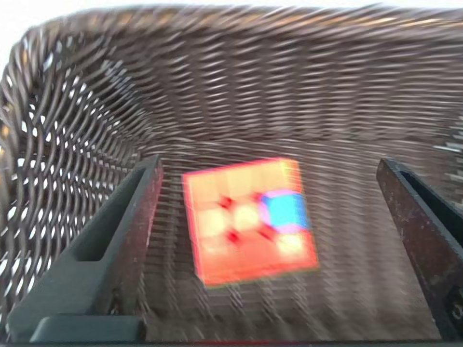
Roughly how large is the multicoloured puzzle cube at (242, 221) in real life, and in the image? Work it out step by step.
Real size: about 6.2 cm
Opposite edges: (190, 231), (305, 211)
Apparent size = sqrt((305 - 190)^2 + (231 - 211)^2) = 117 px
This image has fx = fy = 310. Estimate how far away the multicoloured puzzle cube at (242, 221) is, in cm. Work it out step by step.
Distance = focal length * real size / apparent size = 310 * 6.2 / 117 = 16.4 cm
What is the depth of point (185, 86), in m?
0.19
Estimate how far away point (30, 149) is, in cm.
15.1
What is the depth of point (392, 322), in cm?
20.3
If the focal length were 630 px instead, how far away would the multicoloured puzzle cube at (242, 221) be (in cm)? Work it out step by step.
Distance = focal length * real size / apparent size = 630 * 6.2 / 117 = 33.4 cm
